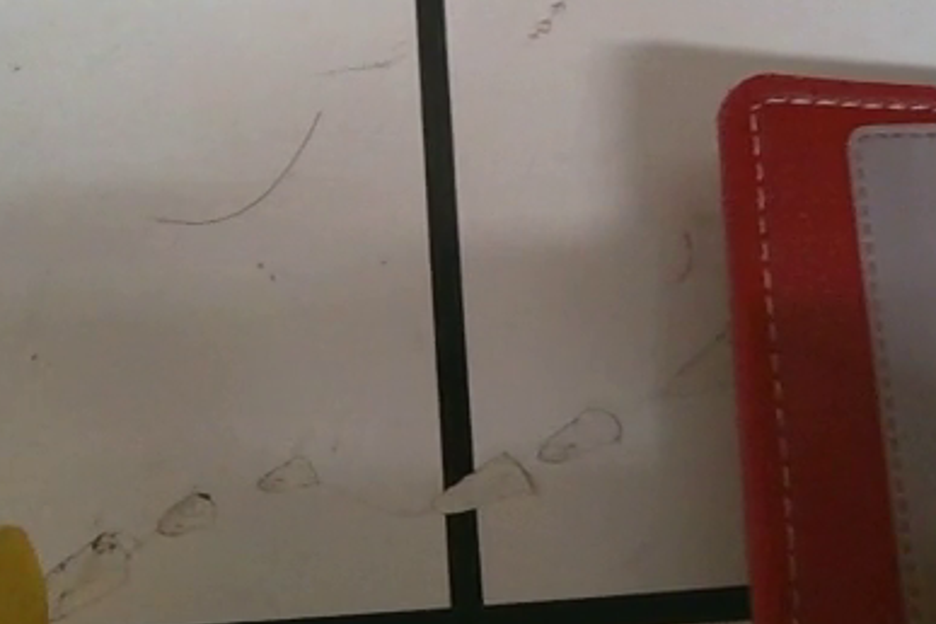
Operator: would 30mm of forward travel leave the gripper short of the card holder near (806, 443)
[A] No
[B] Yes
Robot: [A] No
Operator: Must the end effector translate rightward to align with the card holder near (806, 443)?
[A] Yes
[B] No
Robot: [A] Yes
Operator: Seen from my wrist camera, is the card holder near (806, 443) above or below my line, and how far?
Robot: 4mm up
